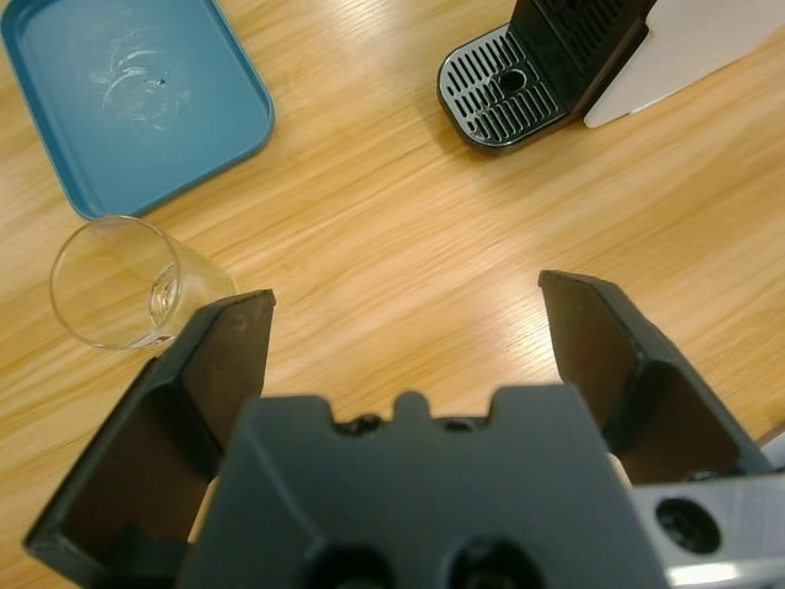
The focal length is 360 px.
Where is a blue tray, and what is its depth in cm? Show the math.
Position in the image: (149, 98)
Edge pixels: (36, 124), (234, 37)
Size in pixels = √((234 − 36)² + (124 − 37)²) = 216 px
Physical size ≈ 17.1 cm
Depth = focal length × physical size ÷ size in pixels = 360 × 17.1 ÷ 216 = 28.5 cm
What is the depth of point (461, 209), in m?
0.28
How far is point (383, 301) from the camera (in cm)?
27.5
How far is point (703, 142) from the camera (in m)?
0.29
